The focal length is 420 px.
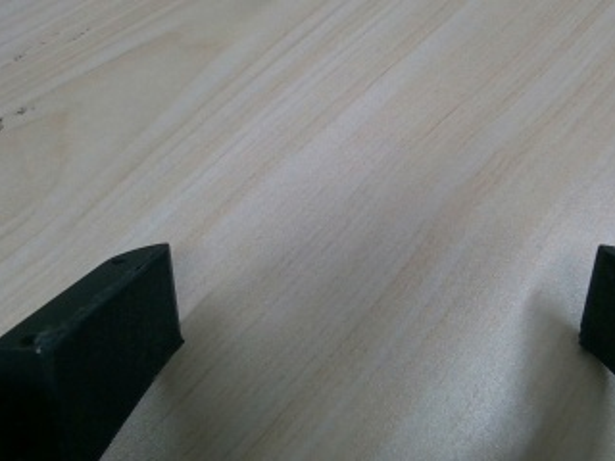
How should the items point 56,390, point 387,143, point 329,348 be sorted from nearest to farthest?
point 56,390
point 329,348
point 387,143

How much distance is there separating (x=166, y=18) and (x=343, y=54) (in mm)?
66

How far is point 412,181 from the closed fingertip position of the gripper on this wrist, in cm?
2.4

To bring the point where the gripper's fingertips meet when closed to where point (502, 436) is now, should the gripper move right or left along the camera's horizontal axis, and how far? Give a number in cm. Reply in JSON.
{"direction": "right", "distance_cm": 2.3}

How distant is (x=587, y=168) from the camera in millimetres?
114

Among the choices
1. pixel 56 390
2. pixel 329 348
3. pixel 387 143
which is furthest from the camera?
pixel 387 143

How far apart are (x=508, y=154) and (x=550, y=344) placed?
2.18 inches

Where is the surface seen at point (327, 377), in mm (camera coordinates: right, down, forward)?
(5, 33, 95)

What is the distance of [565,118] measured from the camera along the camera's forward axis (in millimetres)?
123

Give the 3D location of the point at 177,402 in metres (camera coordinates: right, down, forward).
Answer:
(-0.029, 0.038, 0.095)

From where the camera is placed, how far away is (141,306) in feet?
0.240

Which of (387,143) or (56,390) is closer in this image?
(56,390)

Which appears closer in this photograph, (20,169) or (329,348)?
(329,348)

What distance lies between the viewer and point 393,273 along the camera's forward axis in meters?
0.105

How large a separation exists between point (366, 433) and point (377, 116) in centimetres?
8.8

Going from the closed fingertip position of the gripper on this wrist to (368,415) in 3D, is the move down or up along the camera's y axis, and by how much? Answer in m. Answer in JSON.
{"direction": "down", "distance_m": 0.033}

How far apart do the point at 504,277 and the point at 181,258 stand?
0.272 feet

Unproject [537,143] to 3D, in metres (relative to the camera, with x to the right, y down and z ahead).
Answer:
(0.069, -0.026, 0.120)

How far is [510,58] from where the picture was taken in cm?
13.6

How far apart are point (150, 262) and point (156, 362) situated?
0.74 inches

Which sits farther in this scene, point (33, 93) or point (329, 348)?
point (33, 93)

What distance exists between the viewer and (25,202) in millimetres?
121

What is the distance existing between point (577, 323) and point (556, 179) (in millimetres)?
42

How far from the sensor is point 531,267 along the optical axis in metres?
0.102

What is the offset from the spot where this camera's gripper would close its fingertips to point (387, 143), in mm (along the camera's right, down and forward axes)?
(5, -34, 11)

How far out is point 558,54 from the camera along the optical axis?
0.135 metres

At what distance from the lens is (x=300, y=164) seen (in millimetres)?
121
